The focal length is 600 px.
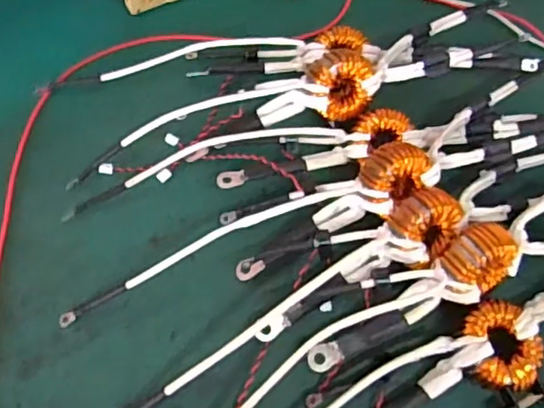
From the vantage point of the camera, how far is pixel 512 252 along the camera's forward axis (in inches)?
22.86

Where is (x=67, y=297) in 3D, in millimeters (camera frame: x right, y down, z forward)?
(-202, 87, 607)

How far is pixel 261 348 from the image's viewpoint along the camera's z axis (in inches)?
23.53

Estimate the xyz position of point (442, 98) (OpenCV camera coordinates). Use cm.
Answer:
(20.8, -13.3, 72.0)

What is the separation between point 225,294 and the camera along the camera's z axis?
2.053ft

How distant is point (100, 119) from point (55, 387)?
0.28 meters

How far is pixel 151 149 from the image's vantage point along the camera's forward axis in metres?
0.67

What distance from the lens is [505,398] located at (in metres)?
0.59

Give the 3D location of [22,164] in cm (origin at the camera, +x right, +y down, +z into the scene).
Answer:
(-27.5, -4.8, 65.1)

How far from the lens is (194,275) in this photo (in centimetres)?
63.1

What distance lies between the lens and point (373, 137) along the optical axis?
2.124 ft

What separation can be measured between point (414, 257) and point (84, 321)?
1.065 feet

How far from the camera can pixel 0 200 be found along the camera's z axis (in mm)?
635

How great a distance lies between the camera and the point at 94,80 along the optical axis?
0.69m

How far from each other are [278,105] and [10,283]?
0.33m

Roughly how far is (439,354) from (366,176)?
17.9 cm
